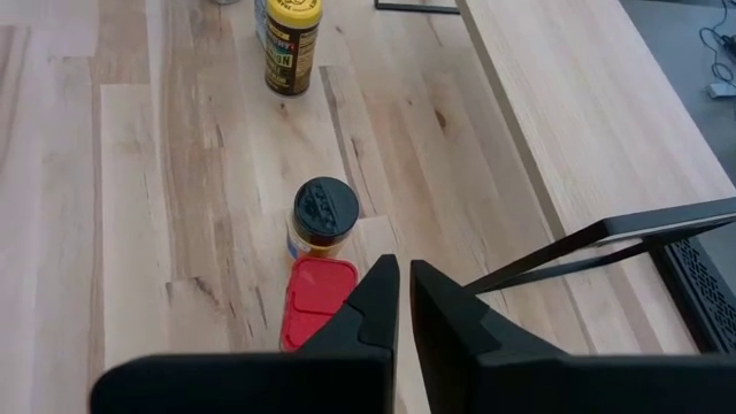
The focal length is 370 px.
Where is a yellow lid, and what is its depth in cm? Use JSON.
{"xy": [297, 16], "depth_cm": 32.1}
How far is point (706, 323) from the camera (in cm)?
41.6
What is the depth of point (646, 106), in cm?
33.2
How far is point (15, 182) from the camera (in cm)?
31.2
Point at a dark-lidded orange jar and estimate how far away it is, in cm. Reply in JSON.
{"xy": [326, 213], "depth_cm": 25.2}
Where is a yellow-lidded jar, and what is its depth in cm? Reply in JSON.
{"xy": [284, 39], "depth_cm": 34.2}
